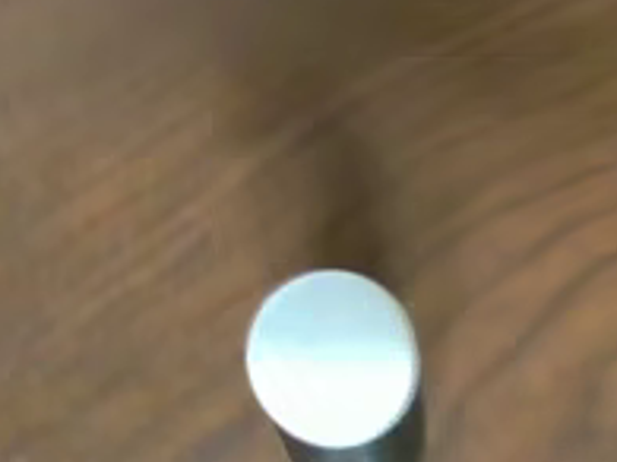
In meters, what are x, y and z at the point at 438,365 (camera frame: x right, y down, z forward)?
(0.037, 0.038, 0.283)

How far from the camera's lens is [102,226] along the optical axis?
30.2 centimetres

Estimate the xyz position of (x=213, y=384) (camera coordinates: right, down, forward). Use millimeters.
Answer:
(-26, 43, 288)

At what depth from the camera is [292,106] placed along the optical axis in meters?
0.306

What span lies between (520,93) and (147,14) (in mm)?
113

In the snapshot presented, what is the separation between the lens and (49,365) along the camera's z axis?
29.4 centimetres

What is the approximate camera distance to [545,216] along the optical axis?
0.291m

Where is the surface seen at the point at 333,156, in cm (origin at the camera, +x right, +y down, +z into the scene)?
(0.8, -2.1, 30.1)

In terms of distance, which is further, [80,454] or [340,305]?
[80,454]

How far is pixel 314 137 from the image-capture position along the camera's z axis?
303mm

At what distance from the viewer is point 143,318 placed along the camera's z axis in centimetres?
29.5

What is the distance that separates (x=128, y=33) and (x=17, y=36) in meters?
0.033

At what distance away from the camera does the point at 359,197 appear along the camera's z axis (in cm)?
29.7

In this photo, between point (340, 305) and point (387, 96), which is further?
point (387, 96)

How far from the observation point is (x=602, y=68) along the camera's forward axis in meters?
0.300

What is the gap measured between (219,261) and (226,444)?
0.170 ft

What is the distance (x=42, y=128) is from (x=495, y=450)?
0.160 m

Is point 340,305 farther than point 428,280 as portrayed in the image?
No

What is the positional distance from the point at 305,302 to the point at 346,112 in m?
0.136

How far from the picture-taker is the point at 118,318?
29.5 cm

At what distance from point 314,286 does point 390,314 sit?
1.4 cm
